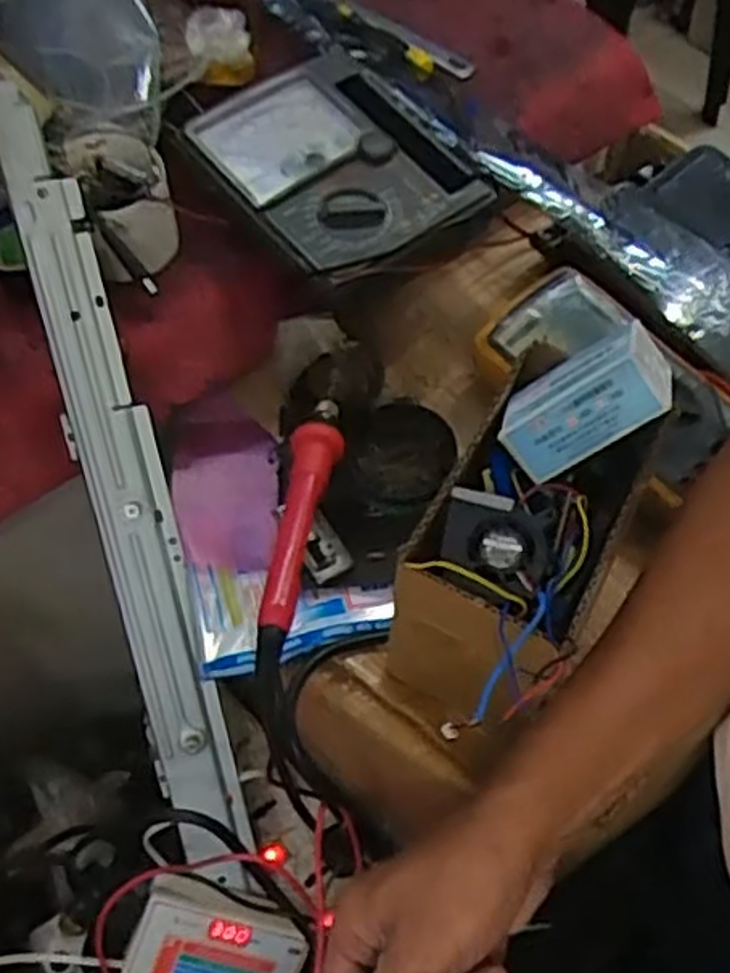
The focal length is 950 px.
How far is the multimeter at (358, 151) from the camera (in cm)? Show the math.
Endpoints: (181, 132), (498, 197)
Actual span: about 19.1 cm
Apparent span = sqrt((498 - 181)^2 + (197 - 132)^2) = 324 px
Distance from the camera = focal length * actual span / apparent span = 950 * 19.1 / 324 = 56.0 cm
